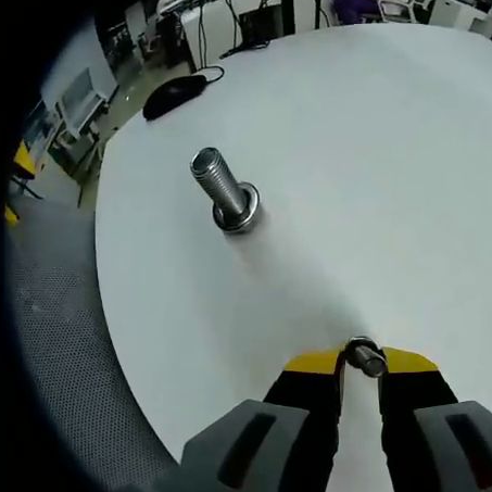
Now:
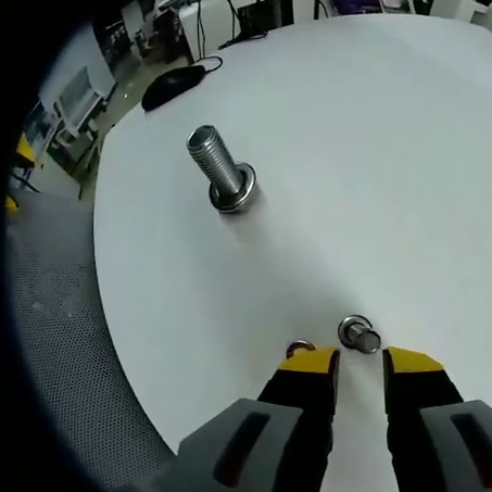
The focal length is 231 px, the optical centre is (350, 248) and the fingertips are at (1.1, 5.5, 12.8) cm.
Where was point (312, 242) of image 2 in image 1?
[315, 261]
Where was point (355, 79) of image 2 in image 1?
[357, 93]
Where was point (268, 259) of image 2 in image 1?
[272, 278]
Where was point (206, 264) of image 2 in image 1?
[211, 282]
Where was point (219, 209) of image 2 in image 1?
[224, 229]
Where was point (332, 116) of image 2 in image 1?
[334, 131]
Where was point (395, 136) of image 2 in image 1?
[396, 152]
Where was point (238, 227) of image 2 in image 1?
[242, 247]
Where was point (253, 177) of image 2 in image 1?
[257, 197]
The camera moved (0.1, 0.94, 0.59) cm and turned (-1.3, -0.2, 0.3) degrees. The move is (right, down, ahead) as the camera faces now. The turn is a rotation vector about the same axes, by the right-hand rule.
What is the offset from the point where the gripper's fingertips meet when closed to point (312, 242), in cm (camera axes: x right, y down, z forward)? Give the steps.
Same point in image 1: (315, 261)
Lens distortion: small
With the camera's turn undone = (315, 261) rotated by (1.3, 0.2, -0.3) degrees = (316, 256)
Disparity in y = 256 - 242 = 14 px
Pixels from centre = 256 - 248 = 8 px
Depth = (focal length * move down - pixels from centre * move ahead) / disparity = (231 * 0.94 - 8 * 0.59) / 14 = (217.14 - 4.72) / 14 = 212.42 / 14 = 15.2 cm
Right of the camera = (x - centre x) * depth / focal length = (312 - 350) * 15.2 / 231 = -2.5 cm
Down from the camera = (y - centre y) * depth / focal length = (242 - 248) * 15.2 / 231 = -0.4 cm
From the fingertips = (right, down, depth) - fingertips = (-2.5, -0.4, 15.2) - (1.1, 5.5, 12.8) = (-3.6, -5.9, 2.4) cm
Is that point where the fingertips would close? no
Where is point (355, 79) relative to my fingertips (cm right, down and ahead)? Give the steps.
Same point in image 1: (357, 93)
Lens distortion: too large to triangulate
Depth by eye: about 20.4 cm
Right of the camera: about 0.5 cm
Down from the camera: about -18.7 cm
From the fingertips = (right, down, depth) - fingertips = (0.5, -18.7, 20.4) - (1.1, 5.5, 12.8) = (-0.6, -24.2, 7.6) cm
Is that point where the fingertips would close? no
